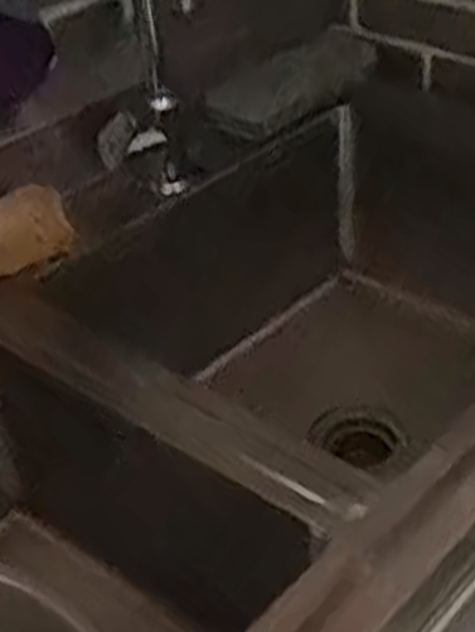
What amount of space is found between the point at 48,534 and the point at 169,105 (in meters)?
0.449

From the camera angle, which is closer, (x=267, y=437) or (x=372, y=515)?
(x=372, y=515)

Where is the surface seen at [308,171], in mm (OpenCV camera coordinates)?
(93, -186, 1296)

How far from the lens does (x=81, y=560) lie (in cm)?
98.1

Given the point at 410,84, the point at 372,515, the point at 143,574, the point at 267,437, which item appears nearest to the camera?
the point at 372,515

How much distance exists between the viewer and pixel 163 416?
0.769m

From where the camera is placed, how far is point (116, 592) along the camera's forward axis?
0.970m

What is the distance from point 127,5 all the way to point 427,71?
17.96 inches

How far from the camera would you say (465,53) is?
1336 millimetres

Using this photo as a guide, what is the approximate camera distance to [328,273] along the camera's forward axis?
1369mm

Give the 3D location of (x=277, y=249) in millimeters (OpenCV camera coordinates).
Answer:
(57, -90, 1372)

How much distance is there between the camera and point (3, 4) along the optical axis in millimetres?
907

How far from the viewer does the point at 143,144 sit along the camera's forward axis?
3.403ft

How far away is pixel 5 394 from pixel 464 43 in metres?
0.789

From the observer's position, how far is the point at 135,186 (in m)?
1.066

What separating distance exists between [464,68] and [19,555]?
0.848m

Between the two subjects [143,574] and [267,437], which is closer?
[267,437]

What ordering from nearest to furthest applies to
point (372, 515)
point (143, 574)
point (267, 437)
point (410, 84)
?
point (372, 515) → point (267, 437) → point (143, 574) → point (410, 84)

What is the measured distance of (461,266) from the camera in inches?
57.69

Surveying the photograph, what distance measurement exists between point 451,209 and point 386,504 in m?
0.814

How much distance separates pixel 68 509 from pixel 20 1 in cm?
45.2

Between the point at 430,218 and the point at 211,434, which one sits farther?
the point at 430,218

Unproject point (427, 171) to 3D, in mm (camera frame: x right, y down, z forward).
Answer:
(271, -205, 1403)
